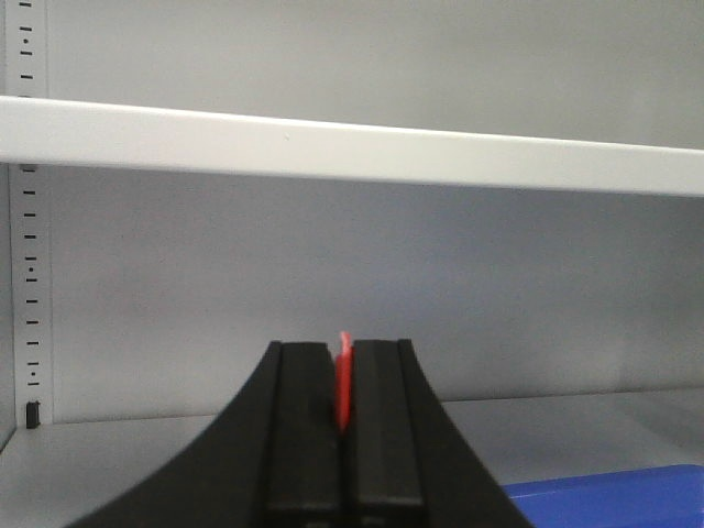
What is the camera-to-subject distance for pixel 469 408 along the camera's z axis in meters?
0.589

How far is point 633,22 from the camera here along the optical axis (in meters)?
0.600

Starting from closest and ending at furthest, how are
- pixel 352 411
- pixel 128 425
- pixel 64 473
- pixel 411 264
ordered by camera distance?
pixel 352 411, pixel 64 473, pixel 128 425, pixel 411 264

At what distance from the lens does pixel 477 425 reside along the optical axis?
1.824 ft

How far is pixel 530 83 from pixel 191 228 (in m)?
0.384

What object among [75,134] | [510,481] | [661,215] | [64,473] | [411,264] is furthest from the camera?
[661,215]

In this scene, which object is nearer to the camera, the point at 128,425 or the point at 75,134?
the point at 75,134

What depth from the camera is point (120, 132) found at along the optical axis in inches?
6.33

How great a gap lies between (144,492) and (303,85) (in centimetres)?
49.1

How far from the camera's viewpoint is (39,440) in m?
0.474

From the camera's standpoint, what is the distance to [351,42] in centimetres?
52.8

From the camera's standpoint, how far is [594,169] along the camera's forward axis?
0.681 ft

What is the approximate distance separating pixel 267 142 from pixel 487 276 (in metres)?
0.479

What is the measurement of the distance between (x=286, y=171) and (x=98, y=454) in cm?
39.6

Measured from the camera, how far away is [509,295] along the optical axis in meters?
0.613

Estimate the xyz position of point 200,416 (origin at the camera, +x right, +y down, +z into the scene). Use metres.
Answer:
(-0.135, 0.173, 0.532)

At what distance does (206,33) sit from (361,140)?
37.7 cm

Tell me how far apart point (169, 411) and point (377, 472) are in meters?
0.511

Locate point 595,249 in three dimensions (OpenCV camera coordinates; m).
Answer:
(0.298, 0.011, 0.631)

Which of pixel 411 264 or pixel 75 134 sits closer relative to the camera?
pixel 75 134

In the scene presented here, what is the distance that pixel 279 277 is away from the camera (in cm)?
54.3

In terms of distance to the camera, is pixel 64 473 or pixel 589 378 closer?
pixel 64 473

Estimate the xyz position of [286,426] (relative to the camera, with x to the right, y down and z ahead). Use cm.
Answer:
(-0.8, 3.0, 8.6)
